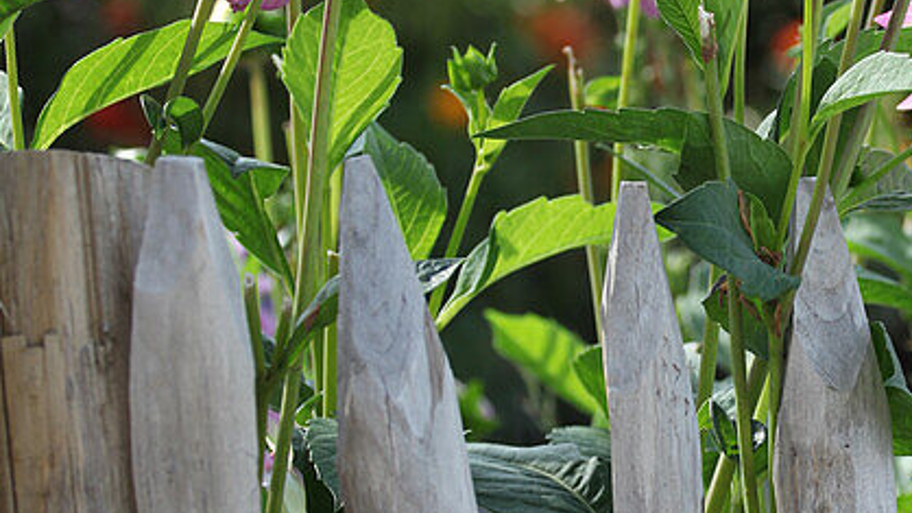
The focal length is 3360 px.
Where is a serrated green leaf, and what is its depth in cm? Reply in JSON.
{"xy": [127, 70], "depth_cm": 201.6}
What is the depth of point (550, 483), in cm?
211.2
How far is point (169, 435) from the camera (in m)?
1.87
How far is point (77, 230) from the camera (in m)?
1.87
